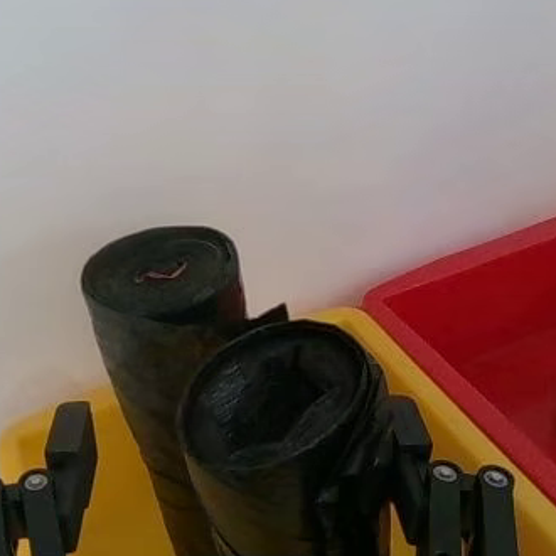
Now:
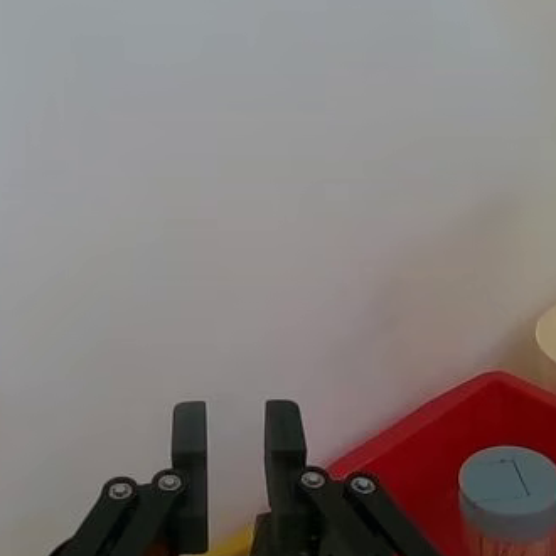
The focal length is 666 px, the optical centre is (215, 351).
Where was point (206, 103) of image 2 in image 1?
out of view
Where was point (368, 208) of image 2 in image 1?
out of view
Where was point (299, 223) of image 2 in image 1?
out of view
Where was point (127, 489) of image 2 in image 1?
on the gripper
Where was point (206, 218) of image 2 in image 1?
out of view
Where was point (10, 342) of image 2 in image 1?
out of view
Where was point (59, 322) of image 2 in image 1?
out of view
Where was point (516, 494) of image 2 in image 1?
out of view
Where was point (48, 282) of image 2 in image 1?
out of view
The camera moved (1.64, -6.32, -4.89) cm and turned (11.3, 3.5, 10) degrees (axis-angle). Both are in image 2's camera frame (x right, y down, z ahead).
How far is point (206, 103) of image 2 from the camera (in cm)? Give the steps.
Same point in image 1: out of view, so can't triangulate
Depth by eye ≈ 30.4 cm
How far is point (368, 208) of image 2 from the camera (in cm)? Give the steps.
Same point in image 1: out of view, so can't triangulate
Depth by eye ≈ 37.1 cm
